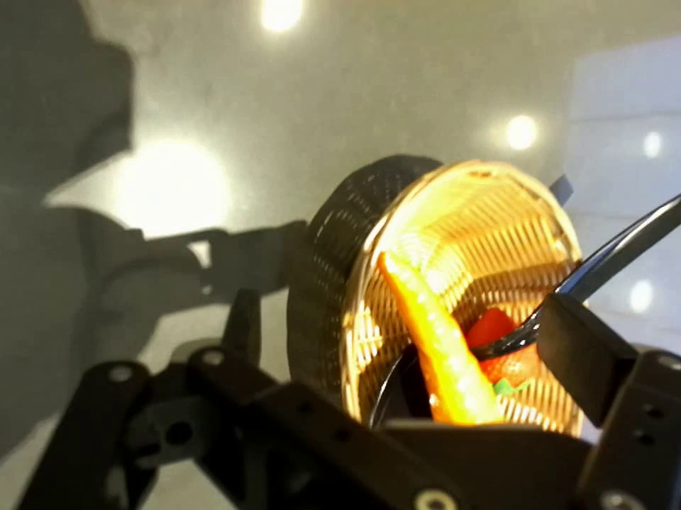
Would you say pixel (329,282) sits under 10cm away from the camera? Write 1 for yes and 0 for no.

0

Would you say pixel (486,104) sits under 19cm away from the camera? Write 1 for yes and 0 for no.

0

Would you say pixel (208,285) sits under 11cm away from the camera? Write 1 for yes and 0 for no.

0

Would you say pixel (328,180) sits under 40cm away from the camera? Write 1 for yes and 0 for no.

1

Would you say pixel (332,79) sits under 22cm away from the camera? Write 1 for yes and 0 for no.

0

Would you say pixel (44,234) sits under 10cm away from the camera? Write 1 for yes and 0 for no.

0

what depth is pixel (634,358) at
Report lengths in cm. Answer in a sentence.

Looking through the camera, pixel (634,358) is about 12.7cm away.

